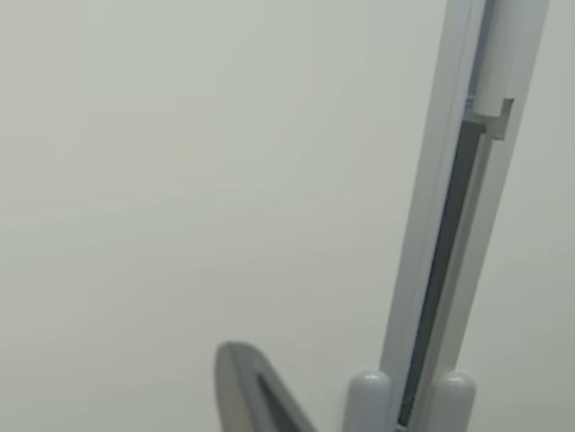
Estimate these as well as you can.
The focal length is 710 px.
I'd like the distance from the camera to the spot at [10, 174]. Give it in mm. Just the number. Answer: 607
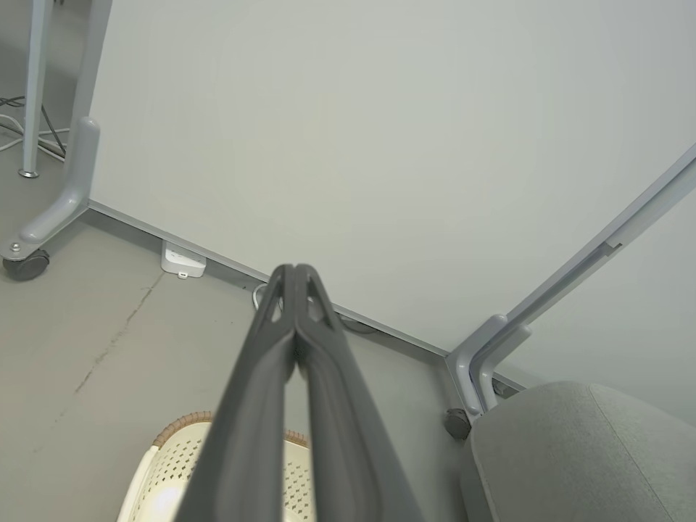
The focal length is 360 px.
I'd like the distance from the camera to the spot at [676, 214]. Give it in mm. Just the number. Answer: 747
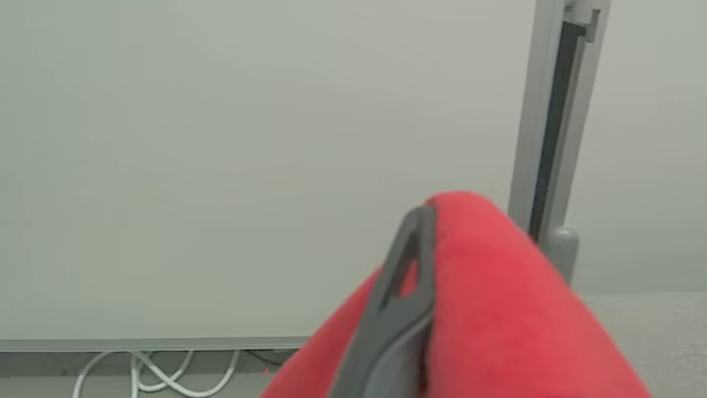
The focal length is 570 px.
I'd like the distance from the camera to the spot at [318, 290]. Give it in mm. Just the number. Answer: 714
